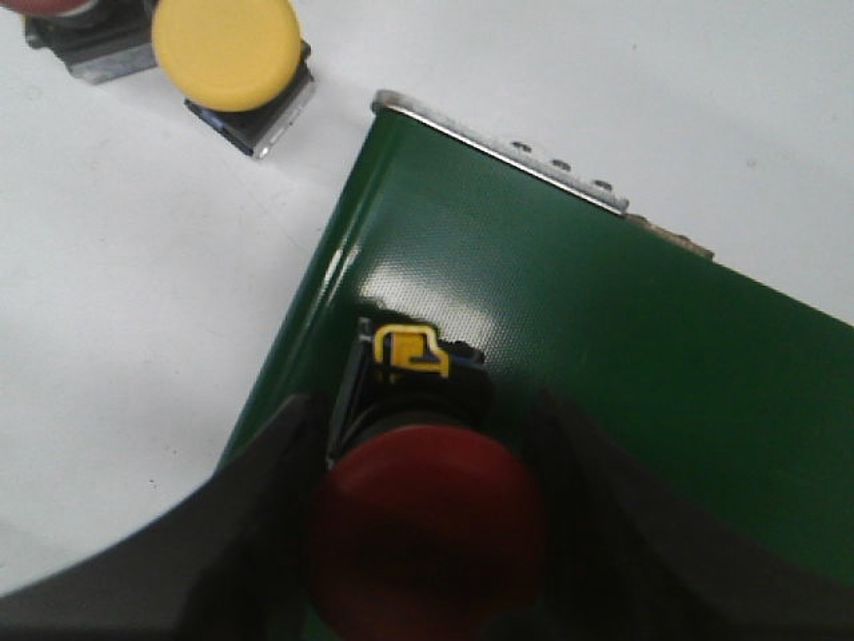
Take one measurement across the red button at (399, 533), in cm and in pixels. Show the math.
Physical span ~ 3.7 cm
Opposite edges: (307, 533), (545, 533)
Span in pixels = 545 - 307 = 238 px
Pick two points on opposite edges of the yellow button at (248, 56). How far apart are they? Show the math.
Physical span ~ 3.7 cm
Opposite edges: (156, 56), (299, 56)
Span in pixels = 299 - 156 = 143 px
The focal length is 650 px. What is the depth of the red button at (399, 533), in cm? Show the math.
Depth = focal length * physical span / span in pixels = 650 * 3.7 / 238 = 10.1 cm
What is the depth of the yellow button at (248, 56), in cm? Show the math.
Depth = focal length * physical span / span in pixels = 650 * 3.7 / 143 = 16.8 cm
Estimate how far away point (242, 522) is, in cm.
7.8
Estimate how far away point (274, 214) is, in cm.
25.1
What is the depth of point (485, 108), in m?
0.26
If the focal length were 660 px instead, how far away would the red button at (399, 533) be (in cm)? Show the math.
Depth = focal length * physical span / span in pixels = 660 * 3.7 / 238 = 10.3 cm
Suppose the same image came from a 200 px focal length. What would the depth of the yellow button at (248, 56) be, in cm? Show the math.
Depth = focal length * physical span / span in pixels = 200 * 3.7 / 143 = 5.2 cm
